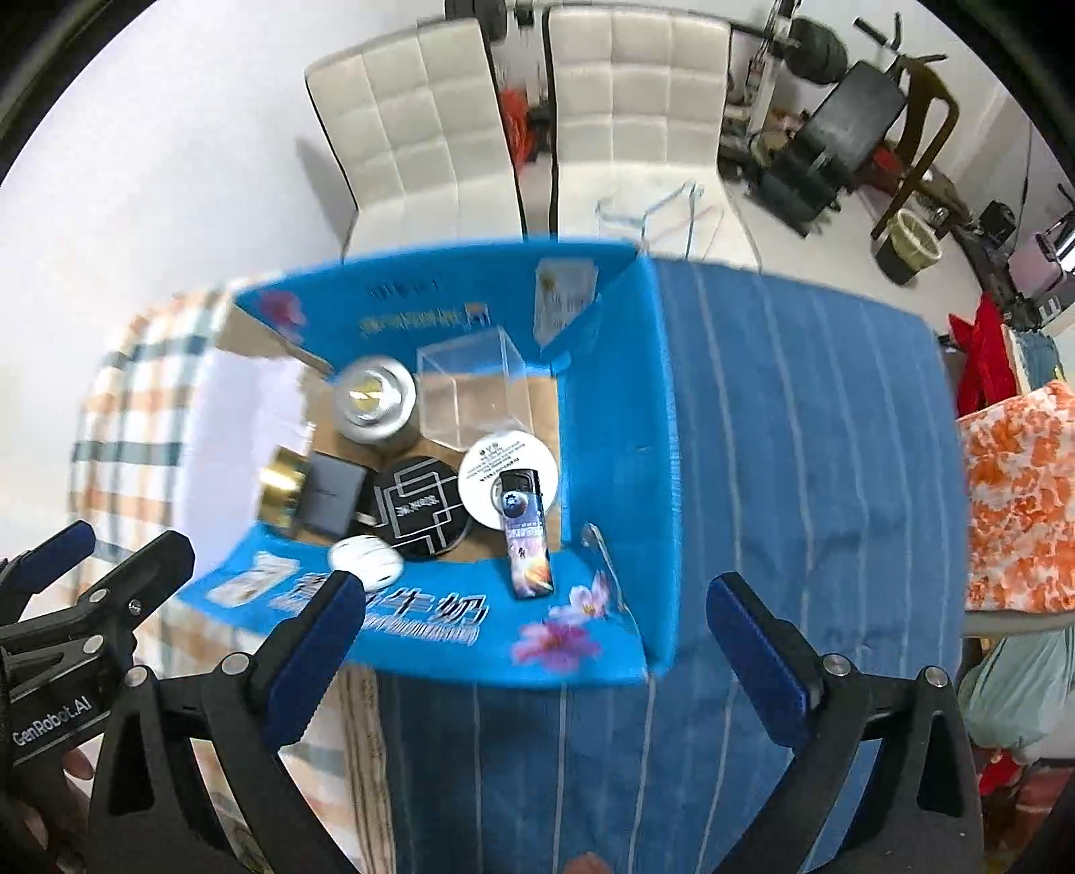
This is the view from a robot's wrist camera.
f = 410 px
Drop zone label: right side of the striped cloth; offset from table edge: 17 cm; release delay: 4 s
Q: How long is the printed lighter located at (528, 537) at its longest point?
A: 8.2 centimetres
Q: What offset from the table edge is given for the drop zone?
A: The offset from the table edge is 17 cm.
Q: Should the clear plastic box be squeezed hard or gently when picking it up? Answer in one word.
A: Gently
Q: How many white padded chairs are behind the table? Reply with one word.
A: Two
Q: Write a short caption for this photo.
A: A gripper reaches toward an open blue carton of small items on a cloth-covered table.
